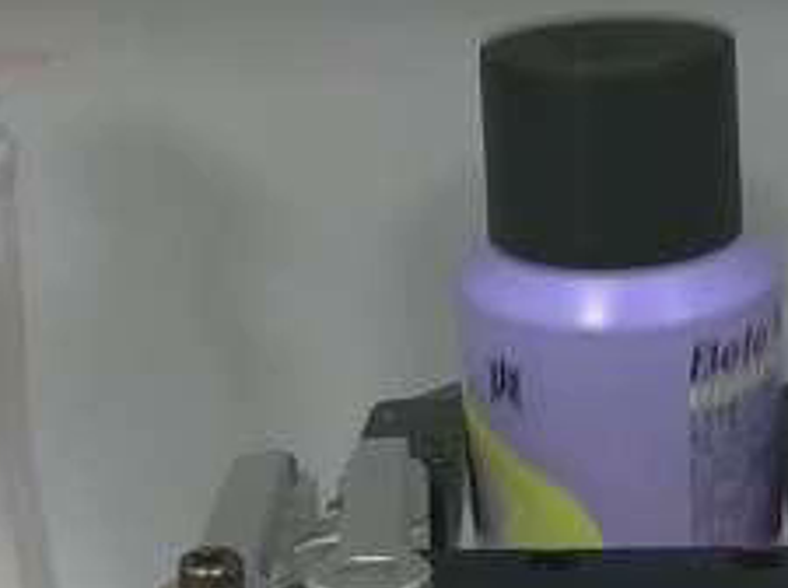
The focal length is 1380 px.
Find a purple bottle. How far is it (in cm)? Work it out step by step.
Pixel: (621, 306)
Edges: (464, 283), (779, 283)
Apparent size = 779 - 464 = 315 px
Physical size ≈ 4.2 cm
Distance = focal length × physical size / apparent size = 1380 × 4.2 / 315 = 18.4 cm
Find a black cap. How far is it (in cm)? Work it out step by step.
Pixel: (611, 113)
Edges: (484, 149), (736, 137)
Apparent size = √((736 - 484)² + (149 - 137)²) = 252 px
Physical size ≈ 3.3 cm
Distance = focal length × physical size / apparent size = 1380 × 3.3 / 252 = 18.1 cm
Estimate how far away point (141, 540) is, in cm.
25.7
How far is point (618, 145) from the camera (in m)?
0.172
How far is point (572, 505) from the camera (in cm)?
17.7
